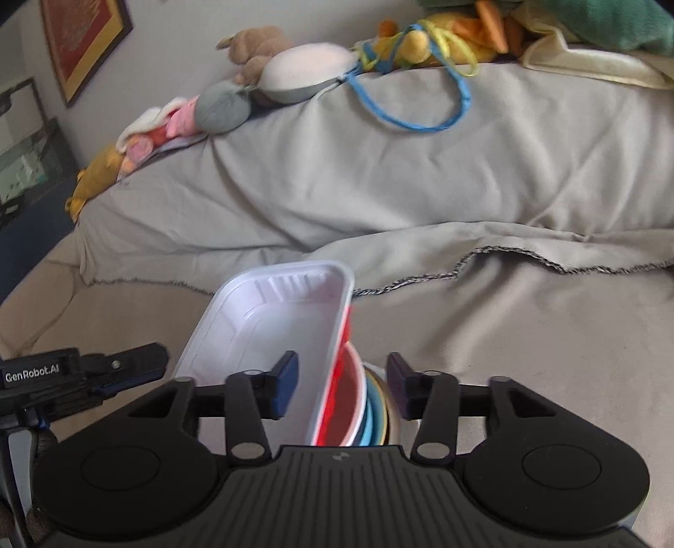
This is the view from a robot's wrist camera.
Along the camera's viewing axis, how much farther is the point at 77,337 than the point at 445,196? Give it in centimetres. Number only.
18.9
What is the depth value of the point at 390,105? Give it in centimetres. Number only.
40.5
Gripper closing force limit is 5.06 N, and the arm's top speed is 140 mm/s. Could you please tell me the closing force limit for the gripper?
5.06 N
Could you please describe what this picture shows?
A black two-fingered gripper is in front of a white tray and some round, colourful items on a fabric-covered sofa, with soft toys lined up along the top.
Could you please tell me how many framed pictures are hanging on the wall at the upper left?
One framed picture
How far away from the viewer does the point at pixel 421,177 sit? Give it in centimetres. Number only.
44.9
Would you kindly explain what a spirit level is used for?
A spirit level is used to check whether a surface is perfectly horizontal or vertical.
